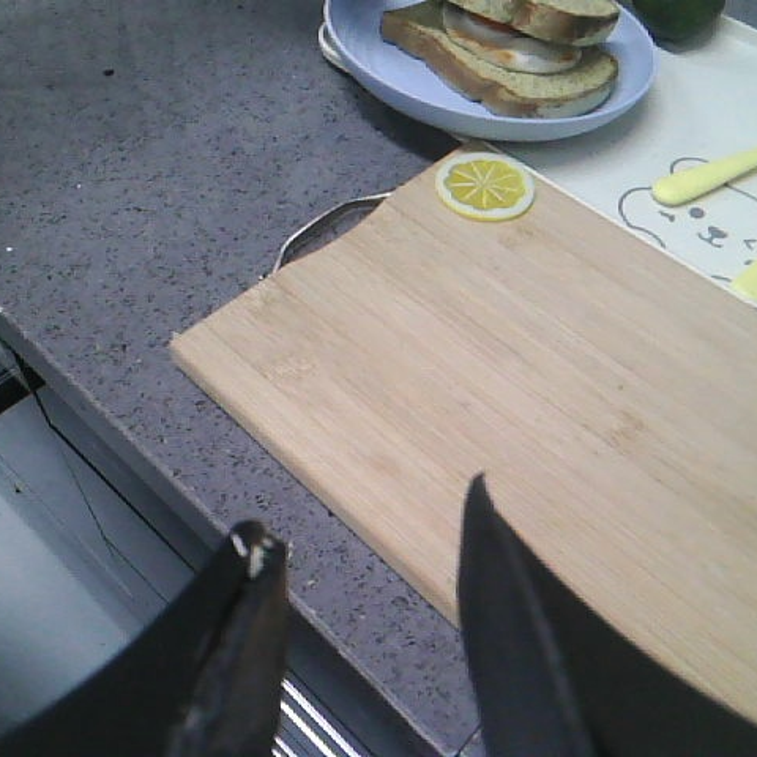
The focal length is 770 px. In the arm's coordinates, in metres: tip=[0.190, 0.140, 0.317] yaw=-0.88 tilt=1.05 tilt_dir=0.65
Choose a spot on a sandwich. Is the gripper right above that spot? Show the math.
Sandwich: at (527, 59)
Going straight down, the gripper lands: below the image
Gap right in the image ≈ 0.116 m
Gap up in the image ≈ 0.409 m
Image right, in the arm's axes = (cos(yaw), sin(yaw)) = (cos(-0.88), sin(-0.88)) = (0.637, -0.771)
Image up, in the arm's axes = (-sin(yaw), cos(yaw)) = (0.771, 0.637)
Move = gap right × image right + gap up × image up = 0.116 × (0.637, -0.771) + 0.409 × (0.771, 0.637) = (0.389, 0.171) m
New position = tip + move = (0.190, 0.140) + (0.389, 0.171) = (0.579, 0.311) m
Length of the move = √(0.389² + 0.171²) = 0.425 m
Lined up (within 0.02 m)? 0.425 ≥ 0.02, so no
